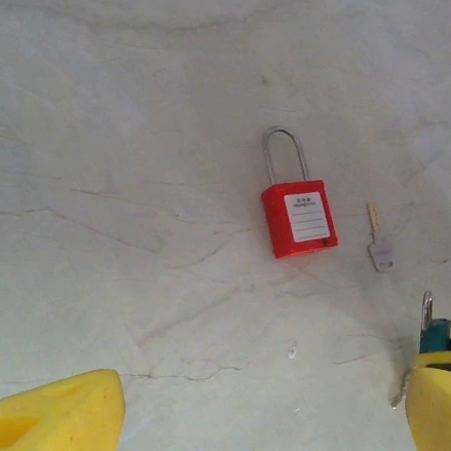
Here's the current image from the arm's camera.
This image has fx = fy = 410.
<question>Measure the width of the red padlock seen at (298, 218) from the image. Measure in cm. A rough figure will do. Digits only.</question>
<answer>4</answer>
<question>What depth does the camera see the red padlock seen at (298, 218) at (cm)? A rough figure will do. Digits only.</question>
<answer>25</answer>
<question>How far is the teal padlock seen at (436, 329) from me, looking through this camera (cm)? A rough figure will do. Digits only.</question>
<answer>28</answer>
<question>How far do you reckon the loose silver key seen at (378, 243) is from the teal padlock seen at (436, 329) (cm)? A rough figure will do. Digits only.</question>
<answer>7</answer>
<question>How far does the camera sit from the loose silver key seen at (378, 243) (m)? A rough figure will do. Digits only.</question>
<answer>0.30</answer>
